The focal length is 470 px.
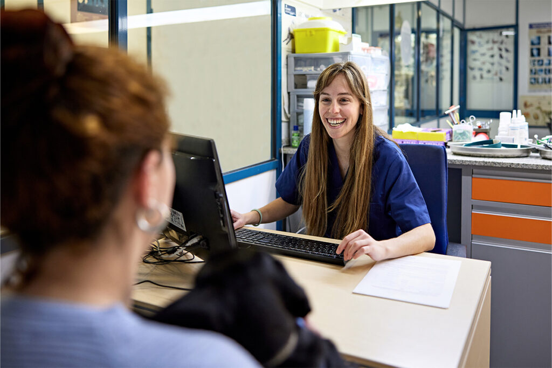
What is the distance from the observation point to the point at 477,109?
26.1 ft

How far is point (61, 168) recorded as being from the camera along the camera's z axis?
437 mm

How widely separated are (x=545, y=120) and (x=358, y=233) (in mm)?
7299

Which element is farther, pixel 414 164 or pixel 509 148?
pixel 509 148

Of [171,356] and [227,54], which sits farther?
[227,54]

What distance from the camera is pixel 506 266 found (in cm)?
242

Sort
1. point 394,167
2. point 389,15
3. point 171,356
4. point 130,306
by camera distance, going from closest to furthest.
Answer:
1. point 171,356
2. point 130,306
3. point 394,167
4. point 389,15

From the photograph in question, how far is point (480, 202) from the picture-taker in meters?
2.51

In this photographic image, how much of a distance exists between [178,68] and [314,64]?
122 centimetres

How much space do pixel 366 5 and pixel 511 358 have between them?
2.15 m

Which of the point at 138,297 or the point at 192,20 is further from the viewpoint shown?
the point at 192,20

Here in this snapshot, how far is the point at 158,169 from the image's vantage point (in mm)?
526

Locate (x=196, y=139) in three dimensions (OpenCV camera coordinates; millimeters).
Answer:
(-200, -111, 1168)

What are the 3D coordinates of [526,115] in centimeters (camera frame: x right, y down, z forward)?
(405, -111, 751)

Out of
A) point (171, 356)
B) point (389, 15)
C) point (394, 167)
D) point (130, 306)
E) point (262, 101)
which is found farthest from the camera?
point (389, 15)

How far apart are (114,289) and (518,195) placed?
239cm

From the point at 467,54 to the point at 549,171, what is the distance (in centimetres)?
626

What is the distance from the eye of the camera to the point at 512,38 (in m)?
7.43

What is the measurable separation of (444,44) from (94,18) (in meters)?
6.06

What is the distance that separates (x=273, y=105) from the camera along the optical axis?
3.03 metres

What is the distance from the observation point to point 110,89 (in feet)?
1.51

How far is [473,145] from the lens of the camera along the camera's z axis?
2754mm

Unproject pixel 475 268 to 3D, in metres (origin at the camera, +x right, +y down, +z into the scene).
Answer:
(0.59, 0.25, 1.37)
